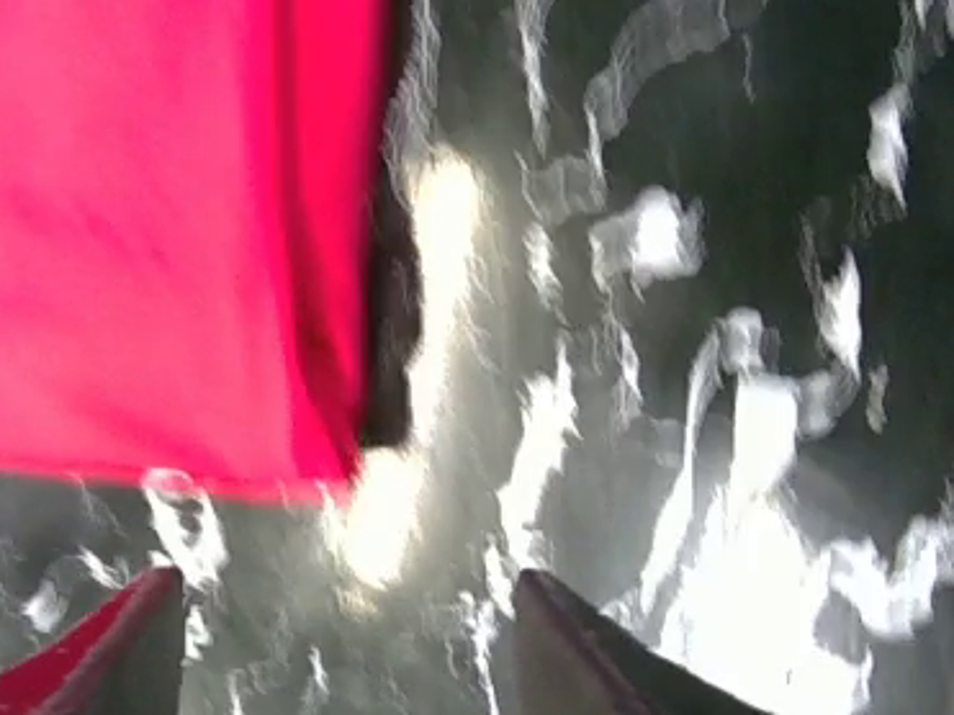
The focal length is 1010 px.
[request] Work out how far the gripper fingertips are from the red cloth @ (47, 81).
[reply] around 16.1 centimeters
